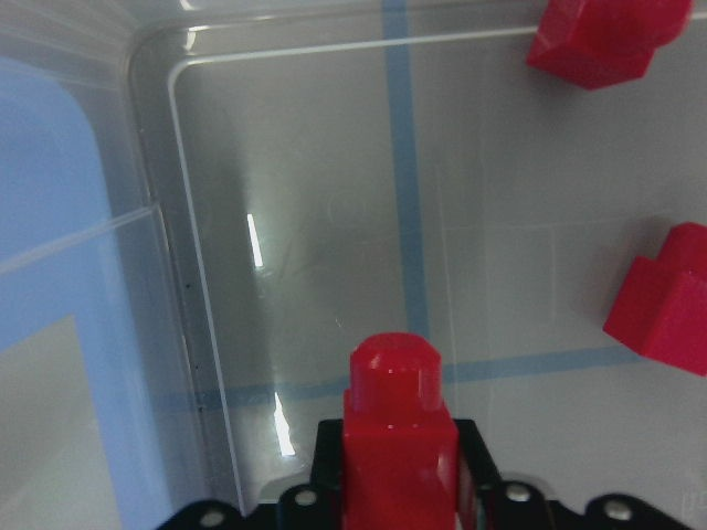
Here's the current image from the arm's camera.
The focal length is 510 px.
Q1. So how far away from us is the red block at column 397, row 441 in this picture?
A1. 13.6 cm or so.

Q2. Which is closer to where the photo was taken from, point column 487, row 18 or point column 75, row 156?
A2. Point column 75, row 156, by the look of it.

